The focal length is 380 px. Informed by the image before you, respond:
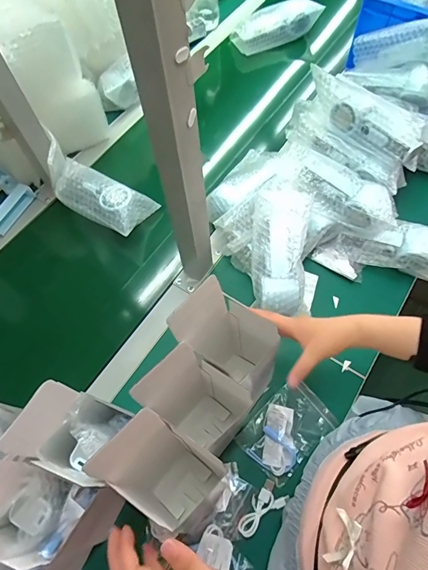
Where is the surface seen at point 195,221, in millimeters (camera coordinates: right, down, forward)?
(-24, -84, 502)

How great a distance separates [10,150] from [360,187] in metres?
0.59

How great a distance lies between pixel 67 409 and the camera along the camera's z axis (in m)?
0.38

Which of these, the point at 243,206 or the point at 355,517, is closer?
the point at 355,517

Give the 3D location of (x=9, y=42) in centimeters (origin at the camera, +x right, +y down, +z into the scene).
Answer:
(-30.0, -35.7, 56.1)

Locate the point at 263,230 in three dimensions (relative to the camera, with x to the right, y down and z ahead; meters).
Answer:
(0.077, -0.085, 0.583)

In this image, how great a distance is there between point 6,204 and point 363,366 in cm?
67.6

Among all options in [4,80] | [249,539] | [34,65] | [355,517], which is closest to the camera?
[355,517]

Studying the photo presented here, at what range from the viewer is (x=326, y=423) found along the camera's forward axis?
534 mm

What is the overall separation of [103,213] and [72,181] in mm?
86

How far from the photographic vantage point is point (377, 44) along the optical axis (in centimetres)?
71.4

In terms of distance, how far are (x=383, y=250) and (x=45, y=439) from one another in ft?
1.80

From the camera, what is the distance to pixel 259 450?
53.3 centimetres

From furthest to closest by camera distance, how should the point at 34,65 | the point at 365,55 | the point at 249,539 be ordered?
1. the point at 365,55
2. the point at 34,65
3. the point at 249,539

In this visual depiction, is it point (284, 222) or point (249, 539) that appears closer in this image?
point (249, 539)

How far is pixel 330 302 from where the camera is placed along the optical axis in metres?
0.62

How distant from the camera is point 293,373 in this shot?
447 millimetres

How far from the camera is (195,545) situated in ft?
1.59

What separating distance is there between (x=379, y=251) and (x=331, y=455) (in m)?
0.35

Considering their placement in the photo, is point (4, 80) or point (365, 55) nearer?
point (4, 80)

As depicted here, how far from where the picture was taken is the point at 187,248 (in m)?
0.58

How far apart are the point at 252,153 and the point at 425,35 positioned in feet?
1.17

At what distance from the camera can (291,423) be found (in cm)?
53.3
